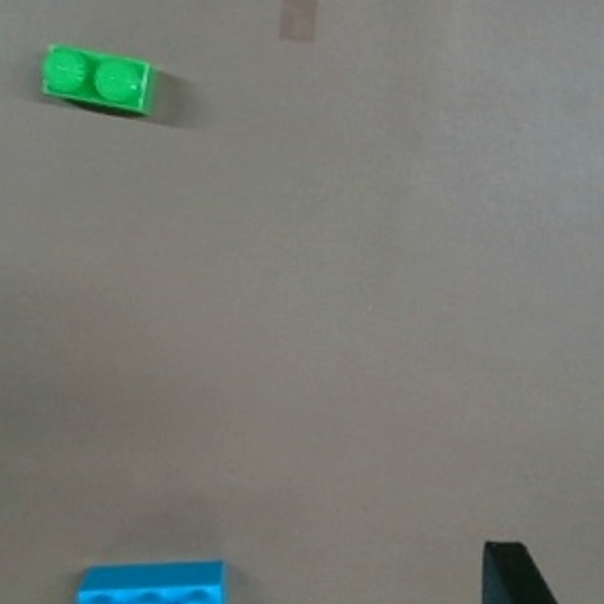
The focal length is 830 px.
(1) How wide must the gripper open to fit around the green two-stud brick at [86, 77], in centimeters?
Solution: 3.3 cm
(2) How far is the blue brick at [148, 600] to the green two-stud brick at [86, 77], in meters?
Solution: 0.342 m
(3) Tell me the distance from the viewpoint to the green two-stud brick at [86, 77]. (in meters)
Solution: 0.506 m
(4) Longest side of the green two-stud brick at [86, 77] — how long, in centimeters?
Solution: 6.8 cm
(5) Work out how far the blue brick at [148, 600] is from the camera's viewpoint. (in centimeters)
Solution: 54.6 cm
